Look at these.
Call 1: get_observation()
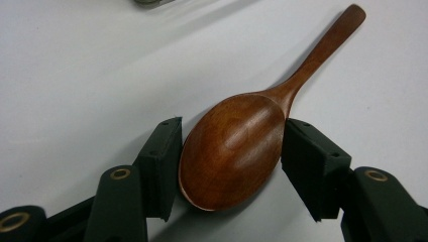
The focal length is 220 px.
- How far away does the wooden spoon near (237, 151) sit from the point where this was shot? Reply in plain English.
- Its depth is about 8.7 cm.
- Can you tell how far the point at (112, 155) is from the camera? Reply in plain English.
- 10.5 cm from the camera.
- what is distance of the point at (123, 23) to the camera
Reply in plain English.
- Somewhere near 13.7 cm.
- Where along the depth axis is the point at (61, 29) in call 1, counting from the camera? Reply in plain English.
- Estimated at 13.0 cm.
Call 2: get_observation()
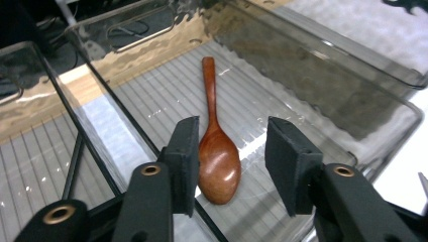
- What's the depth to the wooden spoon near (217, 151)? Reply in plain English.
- That's 19.2 cm.
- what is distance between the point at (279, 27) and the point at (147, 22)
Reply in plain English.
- ~14.9 cm
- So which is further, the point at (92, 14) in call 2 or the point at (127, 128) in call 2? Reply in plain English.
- The point at (92, 14) in call 2, by depth.
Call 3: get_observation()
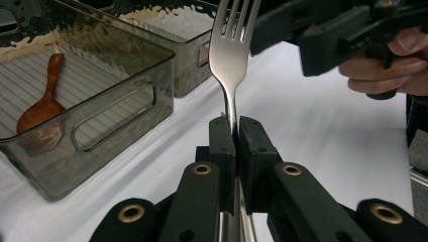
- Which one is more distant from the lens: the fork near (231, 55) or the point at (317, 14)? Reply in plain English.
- The point at (317, 14), it's more distant.
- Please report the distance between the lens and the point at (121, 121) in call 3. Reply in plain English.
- Its depth is about 24.3 cm.
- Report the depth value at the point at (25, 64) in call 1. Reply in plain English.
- Its depth is about 11.8 cm.
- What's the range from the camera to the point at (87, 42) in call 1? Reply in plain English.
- I'd estimate 12.9 cm.
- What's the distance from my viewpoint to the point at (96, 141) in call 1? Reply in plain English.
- Roughly 10.7 cm from the viewpoint.
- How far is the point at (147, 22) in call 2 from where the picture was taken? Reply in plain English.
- The point at (147, 22) in call 2 sits about 25.4 cm away.
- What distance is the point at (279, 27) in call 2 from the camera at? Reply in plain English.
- It's about 20.5 cm away.
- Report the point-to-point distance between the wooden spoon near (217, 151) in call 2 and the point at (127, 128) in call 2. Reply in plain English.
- Approximately 10.0 cm.
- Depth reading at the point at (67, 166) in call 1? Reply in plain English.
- The point at (67, 166) in call 1 sits about 10.1 cm away.
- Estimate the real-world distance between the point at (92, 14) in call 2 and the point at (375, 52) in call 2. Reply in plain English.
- 174.9 cm or so.
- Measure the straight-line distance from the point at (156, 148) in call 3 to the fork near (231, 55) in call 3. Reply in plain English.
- It's about 13.6 cm.
